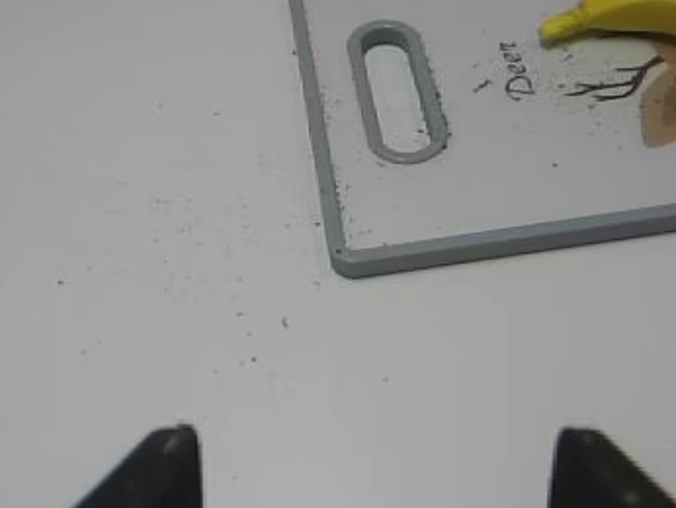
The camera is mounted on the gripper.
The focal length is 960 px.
**Question:** What is the range offset of the point at (591, 129) behind the point at (528, 491)? Round it. Tell me briefly.
**Answer:** Close to 11 cm.

**Question:** Tell me the distance from the viewpoint to the point at (346, 409). Round it. Tell me briefly.
**Answer:** Its depth is about 38 cm.

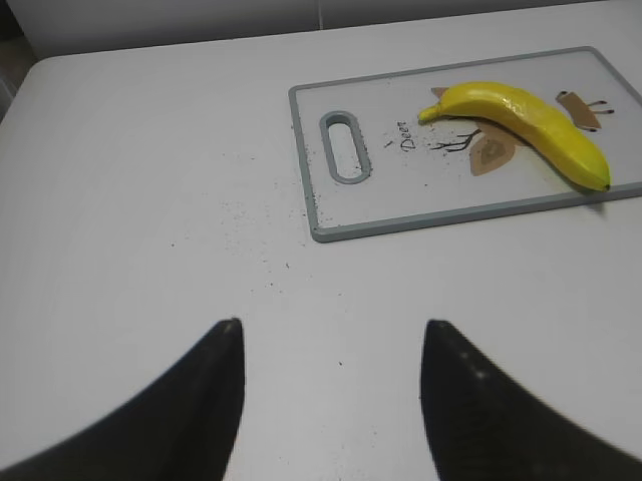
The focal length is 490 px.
**Question:** What is the range offset of the point at (465, 76) behind the point at (356, 445)? Round it. Tell me briefly.
**Answer:** Close to 24 cm.

**Question:** Tell me the distance from the viewpoint to the point at (495, 118). Round it. Tell me briefly.
**Answer:** Its depth is about 49 cm.

